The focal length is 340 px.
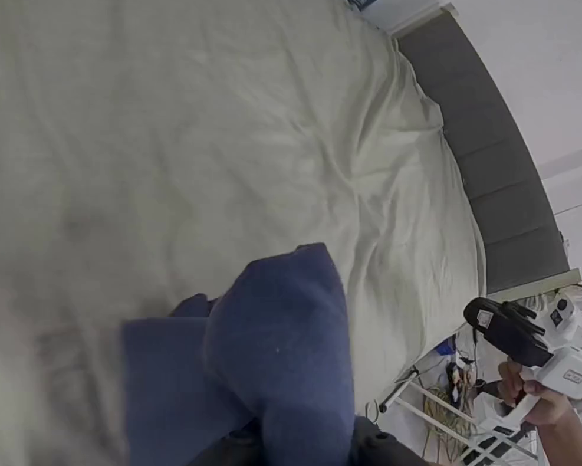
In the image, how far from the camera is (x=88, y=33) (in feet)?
0.823

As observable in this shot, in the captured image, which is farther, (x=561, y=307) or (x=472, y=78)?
(x=472, y=78)

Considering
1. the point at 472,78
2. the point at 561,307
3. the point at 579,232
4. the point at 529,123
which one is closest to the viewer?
the point at 561,307

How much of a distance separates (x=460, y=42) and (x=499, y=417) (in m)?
1.290

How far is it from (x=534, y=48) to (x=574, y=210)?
4.146 meters

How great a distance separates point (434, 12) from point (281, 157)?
1.281 metres

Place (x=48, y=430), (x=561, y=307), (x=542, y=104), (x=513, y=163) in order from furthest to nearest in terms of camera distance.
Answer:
(x=542, y=104) → (x=513, y=163) → (x=561, y=307) → (x=48, y=430)

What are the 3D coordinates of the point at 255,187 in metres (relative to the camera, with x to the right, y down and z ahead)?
(-0.038, -0.048, 0.355)

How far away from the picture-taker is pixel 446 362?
1.774 metres

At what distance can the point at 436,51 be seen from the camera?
44.37 inches

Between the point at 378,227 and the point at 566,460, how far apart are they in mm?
479

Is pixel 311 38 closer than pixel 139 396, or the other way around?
pixel 139 396

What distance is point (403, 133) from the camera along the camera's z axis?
0.791 m

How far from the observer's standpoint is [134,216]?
24.3 centimetres

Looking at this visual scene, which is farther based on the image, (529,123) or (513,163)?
(529,123)

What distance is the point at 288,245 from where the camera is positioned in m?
0.361

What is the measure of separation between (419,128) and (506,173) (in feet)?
1.125

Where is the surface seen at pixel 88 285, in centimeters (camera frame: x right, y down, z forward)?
(-13.8, 3.1, 19.9)

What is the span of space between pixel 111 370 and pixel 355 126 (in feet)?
1.789

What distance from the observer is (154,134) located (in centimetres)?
27.9

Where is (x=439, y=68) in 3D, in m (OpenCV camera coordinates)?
(0.547, -0.653, 1.115)

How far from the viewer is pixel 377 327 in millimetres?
440

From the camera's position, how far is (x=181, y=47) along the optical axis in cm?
33.6
